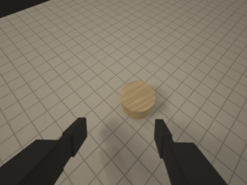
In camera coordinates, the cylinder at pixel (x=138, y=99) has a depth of 133 mm.
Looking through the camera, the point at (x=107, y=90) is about 172 mm away.
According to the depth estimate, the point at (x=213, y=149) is 128 mm from the camera.
